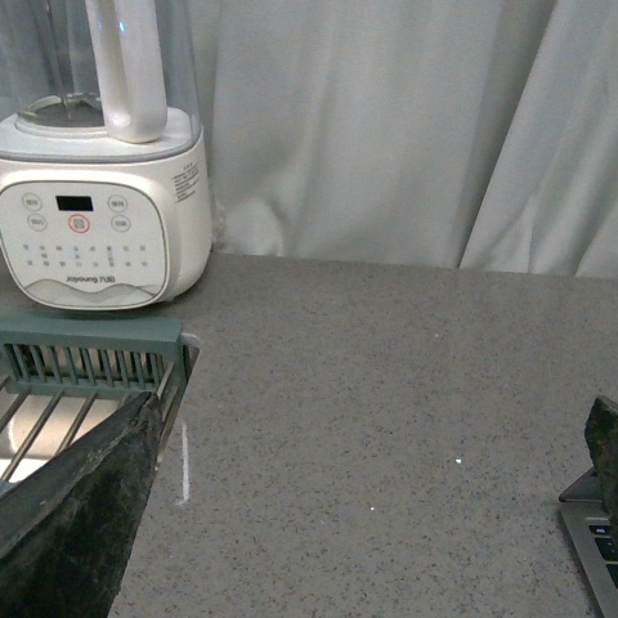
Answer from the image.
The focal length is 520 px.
If the camera pans left, does the white blender leave the frame earlier or later than whatever is at the centre right now?
Answer: later
Nudging the white blender sideways with fingers on its right side in the camera's view: away from the gripper or toward the gripper?
Answer: away from the gripper
